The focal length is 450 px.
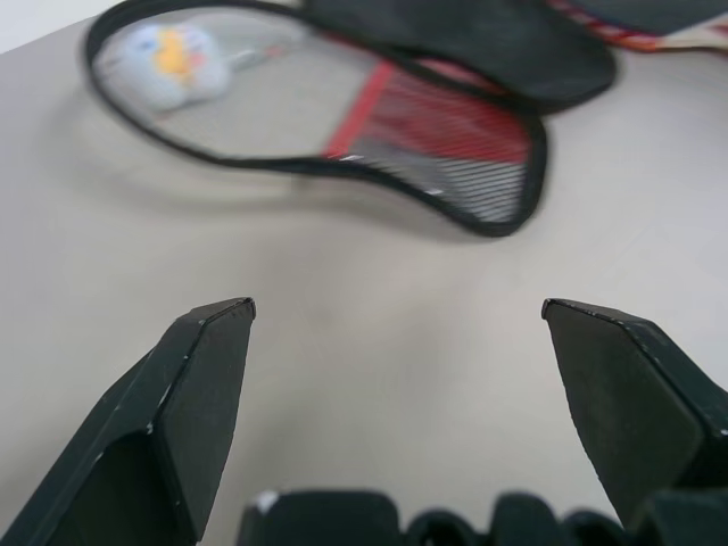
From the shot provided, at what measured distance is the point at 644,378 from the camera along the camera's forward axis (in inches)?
2.68

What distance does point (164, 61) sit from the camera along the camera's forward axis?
21.4cm

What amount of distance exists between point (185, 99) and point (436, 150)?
0.130 meters

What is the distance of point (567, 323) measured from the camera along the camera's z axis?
0.310 feet

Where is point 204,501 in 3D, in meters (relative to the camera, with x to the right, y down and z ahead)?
(-0.026, 0.036, 0.071)

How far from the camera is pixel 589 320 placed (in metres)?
0.086

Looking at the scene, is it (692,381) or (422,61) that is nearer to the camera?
(692,381)

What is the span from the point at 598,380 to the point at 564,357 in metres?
0.015

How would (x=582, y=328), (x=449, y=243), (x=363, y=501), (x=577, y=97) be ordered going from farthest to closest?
(x=577, y=97) > (x=449, y=243) > (x=582, y=328) > (x=363, y=501)

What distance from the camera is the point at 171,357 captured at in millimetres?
68

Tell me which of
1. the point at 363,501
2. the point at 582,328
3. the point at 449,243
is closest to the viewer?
the point at 363,501

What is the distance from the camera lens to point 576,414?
0.291 ft

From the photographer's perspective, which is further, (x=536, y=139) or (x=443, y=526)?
(x=536, y=139)

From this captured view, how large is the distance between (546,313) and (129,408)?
0.291ft

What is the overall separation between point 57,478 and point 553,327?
3.72 inches

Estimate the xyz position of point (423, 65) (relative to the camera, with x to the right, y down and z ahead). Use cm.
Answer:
(3.4, -12.4, 26.4)

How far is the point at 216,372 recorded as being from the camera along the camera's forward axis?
0.254ft

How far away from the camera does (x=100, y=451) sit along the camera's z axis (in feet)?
0.182

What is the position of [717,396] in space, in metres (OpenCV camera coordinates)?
(0.049, 0.017, 0.061)

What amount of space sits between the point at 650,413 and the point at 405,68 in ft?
0.797

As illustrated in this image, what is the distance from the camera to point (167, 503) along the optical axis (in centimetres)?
6.2

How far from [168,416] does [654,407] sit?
0.229 feet
